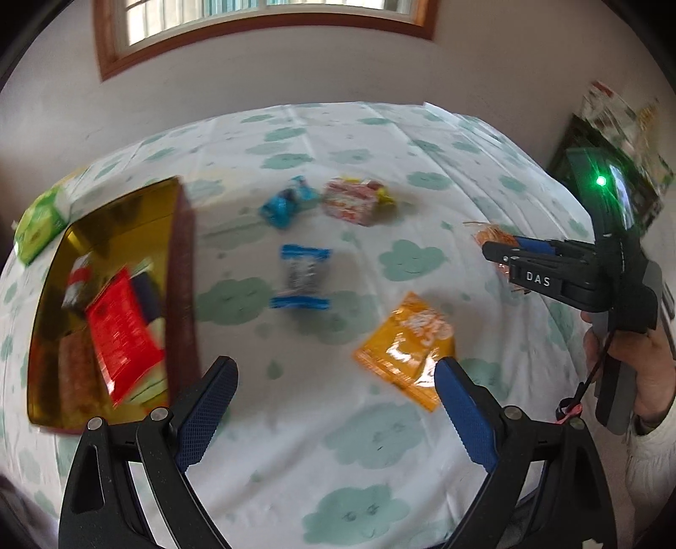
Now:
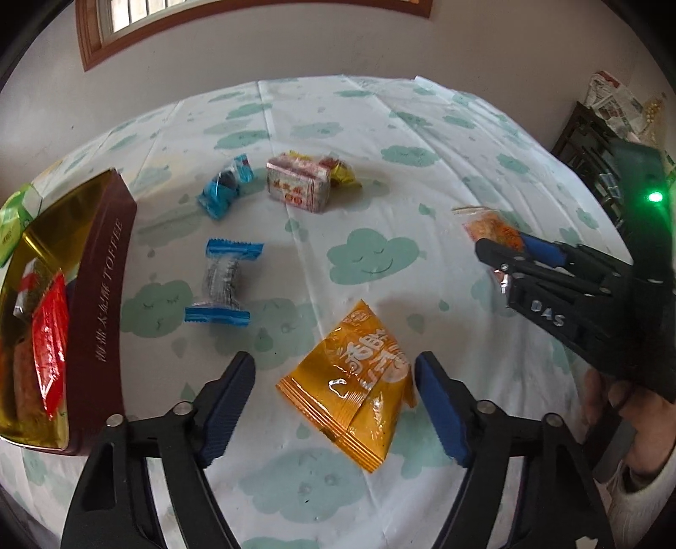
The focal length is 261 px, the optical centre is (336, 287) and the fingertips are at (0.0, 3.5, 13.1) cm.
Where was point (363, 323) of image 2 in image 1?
[417, 304]
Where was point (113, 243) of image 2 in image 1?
[186, 244]
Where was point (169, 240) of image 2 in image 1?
[237, 244]
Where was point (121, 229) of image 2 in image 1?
[189, 233]
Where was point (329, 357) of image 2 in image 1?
[394, 329]
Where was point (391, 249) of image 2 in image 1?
[424, 255]
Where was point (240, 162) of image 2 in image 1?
[298, 182]
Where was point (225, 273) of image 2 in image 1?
[307, 270]
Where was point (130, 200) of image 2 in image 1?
[190, 208]
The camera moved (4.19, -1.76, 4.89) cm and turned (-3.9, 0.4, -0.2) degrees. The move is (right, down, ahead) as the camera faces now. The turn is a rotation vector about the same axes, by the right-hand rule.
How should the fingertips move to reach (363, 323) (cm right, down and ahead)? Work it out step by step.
Same point in image 1: (417, 304)
Lens distortion: small
Corrected for the turn = (417, 304) rotated by (3.9, -0.4, 0.2) degrees = (415, 286)
Shift in x = 415 - 363 = 52 px
Pixels from centre = 415 - 336 = 79 px
Depth = (focal length · move right - pixels from centre · move ahead) / shift = (261 · 4.19 - 79 · 4.89) / 52 = (1093.59 - 386.31) / 52 = 707.28 / 52 = 13.6 cm
Right of the camera = (x - centre x) · depth / focal length = (363 - 336) · 13.6 / 261 = 1.4 cm
Down from the camera = (y - centre y) · depth / focal length = (323 - 287) · 13.6 / 261 = 1.9 cm
From the fingertips = (right, down, depth) - fingertips = (1.4, 1.9, 13.6) - (0.0, 3.5, 13.1) = (1.4, -1.6, 0.5) cm
Would closing now pinch that exact spot? maybe
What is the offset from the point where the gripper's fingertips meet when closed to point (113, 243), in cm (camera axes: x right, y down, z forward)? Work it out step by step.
Same point in image 1: (186, 244)
Lens distortion: too large to triangulate
Depth by eye ≈ 14.8 cm
Right of the camera ≈ -17.6 cm
Down from the camera ≈ -3.5 cm
From the fingertips = (right, down, depth) - fingertips = (-17.6, -3.5, 14.8) - (0.0, 3.5, 13.1) = (-17.6, -7.0, 1.7) cm
Would closing now pinch that exact spot? no
